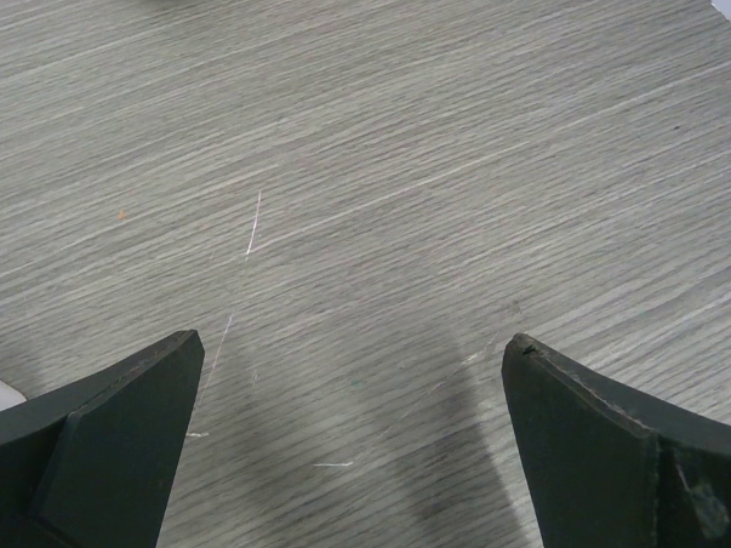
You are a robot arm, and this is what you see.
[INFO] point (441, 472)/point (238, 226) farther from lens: Point (238, 226)
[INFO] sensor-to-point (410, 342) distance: 7 inches
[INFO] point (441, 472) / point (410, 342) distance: 2 inches
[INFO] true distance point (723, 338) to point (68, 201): 10 inches
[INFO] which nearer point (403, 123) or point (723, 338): Point (723, 338)
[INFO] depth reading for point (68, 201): 8 inches
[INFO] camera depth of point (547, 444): 5 inches
